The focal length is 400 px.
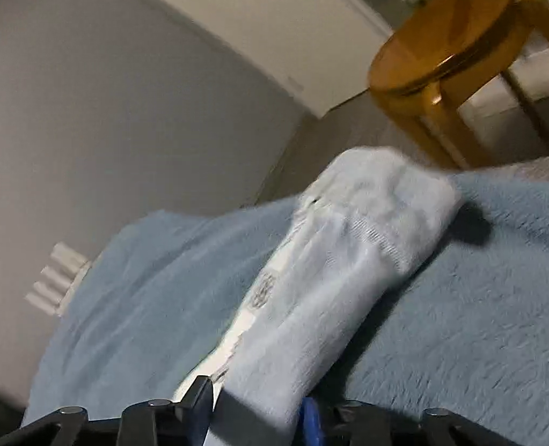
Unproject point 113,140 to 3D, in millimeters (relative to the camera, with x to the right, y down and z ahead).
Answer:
(-823, -450, 1972)

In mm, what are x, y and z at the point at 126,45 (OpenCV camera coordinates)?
(-851, -1097, 2157)

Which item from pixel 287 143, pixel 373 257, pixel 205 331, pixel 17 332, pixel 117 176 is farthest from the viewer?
pixel 287 143

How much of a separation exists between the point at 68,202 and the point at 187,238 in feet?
5.114

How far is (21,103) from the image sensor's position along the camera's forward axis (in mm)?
1763

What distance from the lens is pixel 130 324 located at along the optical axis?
0.493 metres

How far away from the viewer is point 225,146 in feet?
7.529

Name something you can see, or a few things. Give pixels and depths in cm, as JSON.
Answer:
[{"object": "wooden stool", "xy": [455, 40], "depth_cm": 63.3}]

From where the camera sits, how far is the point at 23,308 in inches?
61.00

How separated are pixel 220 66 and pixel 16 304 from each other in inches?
71.59

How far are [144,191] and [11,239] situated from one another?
709 millimetres

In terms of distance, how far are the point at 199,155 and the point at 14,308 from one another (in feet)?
4.093

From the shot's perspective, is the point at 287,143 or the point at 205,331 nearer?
the point at 205,331

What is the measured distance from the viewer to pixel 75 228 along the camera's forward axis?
1767 millimetres

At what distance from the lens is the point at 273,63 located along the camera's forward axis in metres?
2.468

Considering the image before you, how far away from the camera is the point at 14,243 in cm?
160.1

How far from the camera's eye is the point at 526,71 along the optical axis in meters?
1.167

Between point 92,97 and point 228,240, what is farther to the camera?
point 92,97
